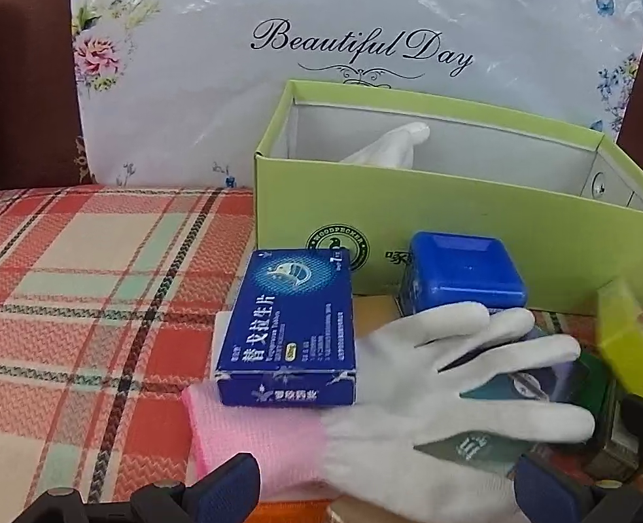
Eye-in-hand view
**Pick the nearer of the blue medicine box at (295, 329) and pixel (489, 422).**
pixel (489, 422)

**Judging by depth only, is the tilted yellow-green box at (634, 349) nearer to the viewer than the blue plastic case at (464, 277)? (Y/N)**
Y

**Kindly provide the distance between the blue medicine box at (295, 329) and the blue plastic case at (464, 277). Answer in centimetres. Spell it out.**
nine centimetres

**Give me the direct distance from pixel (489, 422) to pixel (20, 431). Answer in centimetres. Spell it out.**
twenty-three centimetres

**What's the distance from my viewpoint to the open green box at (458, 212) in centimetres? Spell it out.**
twenty-six centimetres

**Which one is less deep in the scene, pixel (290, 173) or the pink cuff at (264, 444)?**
the pink cuff at (264, 444)

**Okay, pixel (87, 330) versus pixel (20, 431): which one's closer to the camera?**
pixel (20, 431)

